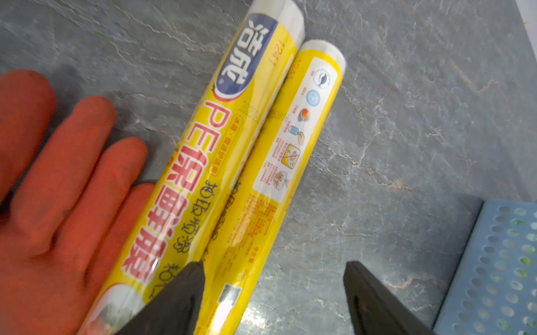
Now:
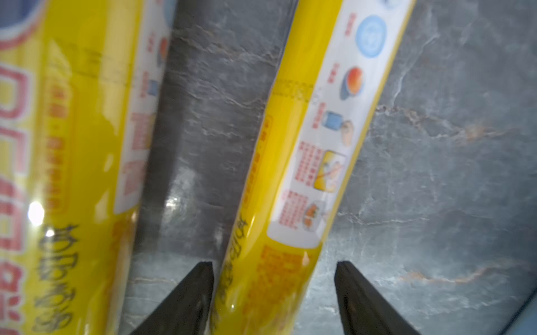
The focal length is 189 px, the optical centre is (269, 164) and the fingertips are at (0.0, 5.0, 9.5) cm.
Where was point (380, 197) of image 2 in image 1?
[353, 216]
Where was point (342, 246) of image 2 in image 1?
[331, 248]
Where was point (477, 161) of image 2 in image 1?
[401, 202]
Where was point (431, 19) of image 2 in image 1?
[377, 125]
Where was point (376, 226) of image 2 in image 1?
[351, 236]
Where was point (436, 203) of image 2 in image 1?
[383, 225]
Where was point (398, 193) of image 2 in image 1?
[363, 215]
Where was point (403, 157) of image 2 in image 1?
[365, 193]
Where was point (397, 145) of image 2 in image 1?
[363, 185]
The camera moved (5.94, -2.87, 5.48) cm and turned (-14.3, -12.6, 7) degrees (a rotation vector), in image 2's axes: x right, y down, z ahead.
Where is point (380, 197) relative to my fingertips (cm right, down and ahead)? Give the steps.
In image 1: (353, 216)
Lens distortion: small
Corrected for the turn = (353, 216) rotated by (14.3, 12.6, -7) degrees = (409, 157)
Shift in y = 157 - 197 = -40 px
Pixels from centre = 157 - 164 = -7 px
Depth = (focal length · move down - pixels from centre · move ahead) / shift = (189 · (-2.87) - (-7) · 5.48) / (-40) = (-542.43 - (-38.36)) / (-40) = -504.07 / (-40) = 12.6 cm
Right of the camera ≈ 7.4 cm
Down from the camera ≈ 2.0 cm
Offset = (right, down, depth) - fingertips = (7.4, 2.0, 12.6) - (0.0, 5.0, 9.5) = (7.4, -3.0, 3.1) cm
Between the fingers? no
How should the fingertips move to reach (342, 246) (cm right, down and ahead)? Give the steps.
In image 1: (331, 248)
Lens distortion: small
Corrected for the turn = (331, 248) rotated by (14.3, 12.6, -7) degrees = (382, 191)
Shift in y = 191 - 246 = -55 px
Pixels from centre = 191 - 164 = 27 px
Depth = (focal length · move down - pixels from centre · move ahead) / shift = (189 · (-2.87) - 27 · 5.48) / (-55) = (-542.43 - 147.96) / (-55) = -690.39 / (-55) = 12.6 cm
Right of the camera ≈ 4.8 cm
Down from the camera ≈ 5.1 cm
Offset = (right, down, depth) - fingertips = (4.8, 5.1, 12.6) - (0.0, 5.0, 9.5) = (4.8, 0.1, 3.1) cm
Between the fingers? no
